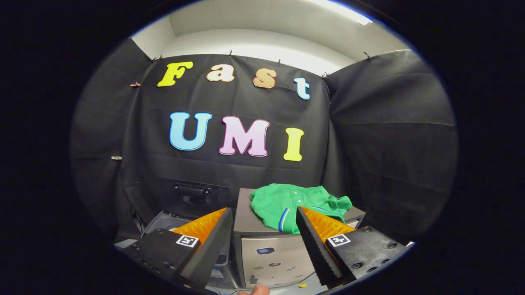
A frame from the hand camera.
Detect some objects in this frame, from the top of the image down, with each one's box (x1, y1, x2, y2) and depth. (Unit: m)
black curtain: [122, 54, 329, 222], 0.962 m
yellow letter: [158, 61, 193, 87], 0.734 m
yellow letter: [206, 64, 234, 82], 0.887 m
yellow letter: [253, 68, 277, 88], 0.995 m
blue letter: [294, 78, 310, 100], 1.099 m
blue letter: [169, 112, 212, 150], 0.798 m
purple letter: [219, 116, 269, 157], 0.988 m
yellow letter: [284, 128, 304, 161], 1.082 m
black monitor: [159, 178, 230, 219], 0.499 m
green shirt: [250, 184, 352, 234], 0.376 m

